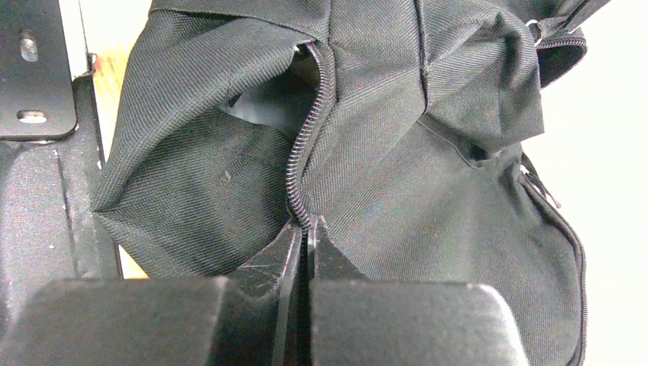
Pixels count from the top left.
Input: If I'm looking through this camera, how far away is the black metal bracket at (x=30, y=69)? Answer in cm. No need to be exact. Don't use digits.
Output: sixteen centimetres
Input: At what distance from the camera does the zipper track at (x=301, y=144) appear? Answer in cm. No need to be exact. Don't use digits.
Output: thirteen centimetres
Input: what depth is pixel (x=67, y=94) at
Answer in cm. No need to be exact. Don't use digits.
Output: sixteen centimetres
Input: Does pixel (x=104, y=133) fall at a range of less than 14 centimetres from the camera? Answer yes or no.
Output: no
